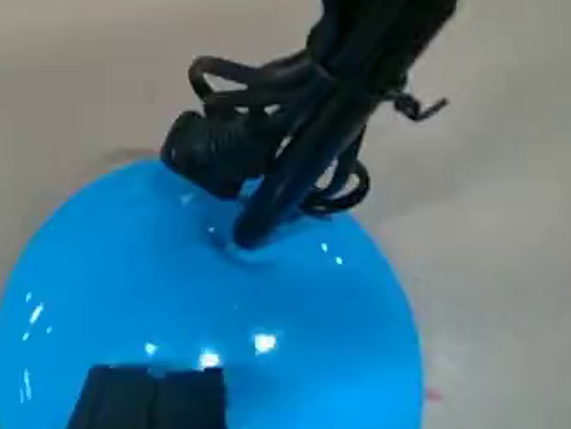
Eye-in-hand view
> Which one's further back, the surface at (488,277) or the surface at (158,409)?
The surface at (488,277).
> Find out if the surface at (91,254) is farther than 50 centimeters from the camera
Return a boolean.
False
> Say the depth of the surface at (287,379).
About 21.9 centimeters.
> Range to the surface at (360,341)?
About 22.9 centimeters.
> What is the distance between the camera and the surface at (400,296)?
About 23.8 centimeters.
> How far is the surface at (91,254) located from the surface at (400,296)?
About 10.6 centimeters.
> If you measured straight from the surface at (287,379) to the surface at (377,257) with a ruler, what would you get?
About 5.4 centimeters.
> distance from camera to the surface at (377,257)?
About 24.1 centimeters.
